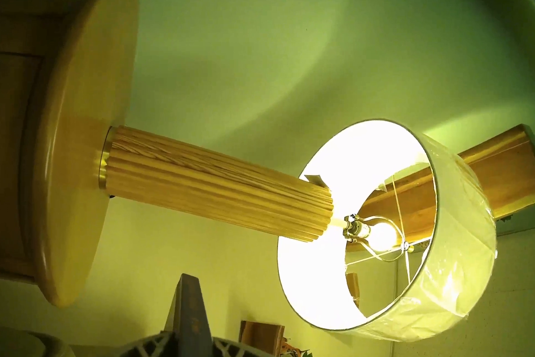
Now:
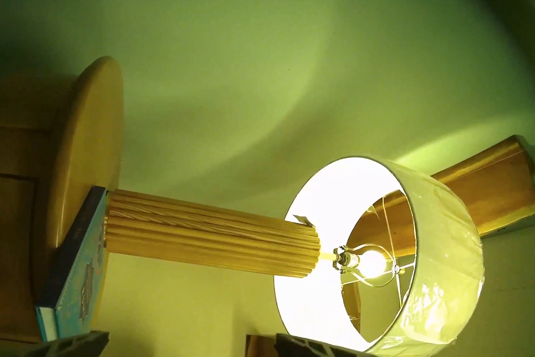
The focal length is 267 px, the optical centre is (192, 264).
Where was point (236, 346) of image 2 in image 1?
[230, 331]
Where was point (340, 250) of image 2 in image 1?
[351, 218]
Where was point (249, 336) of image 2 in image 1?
[244, 322]
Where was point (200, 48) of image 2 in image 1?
[219, 0]
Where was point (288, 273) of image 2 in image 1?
[297, 233]
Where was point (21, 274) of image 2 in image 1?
[8, 163]
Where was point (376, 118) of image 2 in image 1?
[389, 91]
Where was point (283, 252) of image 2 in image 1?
[295, 208]
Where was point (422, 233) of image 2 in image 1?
[443, 189]
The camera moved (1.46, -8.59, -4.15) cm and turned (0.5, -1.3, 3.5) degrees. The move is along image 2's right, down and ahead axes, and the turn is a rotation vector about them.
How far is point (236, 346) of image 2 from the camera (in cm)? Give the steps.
Match in image 1: (230, 331)
Lens distortion: small
With the camera's turn undone = (230, 331) rotated by (-0.5, 1.3, -3.5) degrees = (240, 331)
Shift in y = 331 - 346 = -15 px
Pixels from centre = 331 - 264 = 67 px
Depth = (focal length × move down - pixels from centre × move ahead) / shift = (267 × (-8.59) - 67 × (-4.15)) / (-15) = (-2293.53 - (-278.05)) / (-15) = -2015.48 / (-15) = 134.4 cm
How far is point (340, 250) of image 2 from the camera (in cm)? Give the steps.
Match in image 1: (351, 218)
Lens distortion: too large to triangulate
Depth ≈ 59.9 cm
